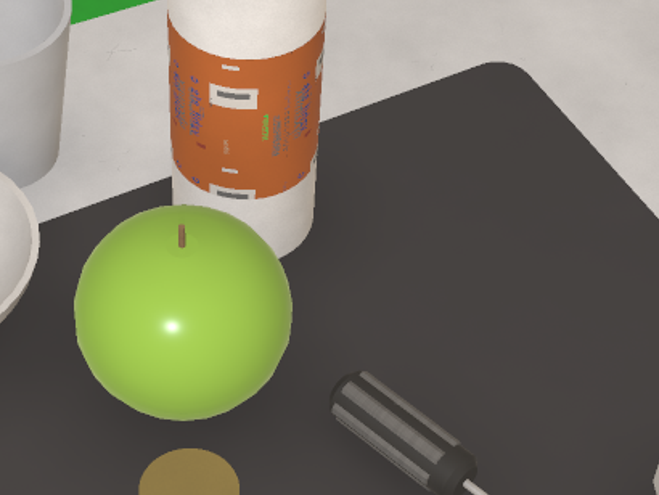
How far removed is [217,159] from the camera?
0.685 meters

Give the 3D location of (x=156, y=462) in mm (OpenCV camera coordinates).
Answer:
(-52, 64, 524)

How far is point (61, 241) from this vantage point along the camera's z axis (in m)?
0.733

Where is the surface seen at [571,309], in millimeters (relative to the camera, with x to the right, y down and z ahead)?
(100, 26, 722)

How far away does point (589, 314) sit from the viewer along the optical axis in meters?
0.721

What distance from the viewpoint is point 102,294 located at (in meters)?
0.633

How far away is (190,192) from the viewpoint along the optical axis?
0.709m

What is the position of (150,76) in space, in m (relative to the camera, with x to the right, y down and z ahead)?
(-0.082, -0.078, 0.803)

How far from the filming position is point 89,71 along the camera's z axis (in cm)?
80.3

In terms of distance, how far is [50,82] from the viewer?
2.339ft

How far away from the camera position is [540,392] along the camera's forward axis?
693 mm

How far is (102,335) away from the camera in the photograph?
2.074 ft
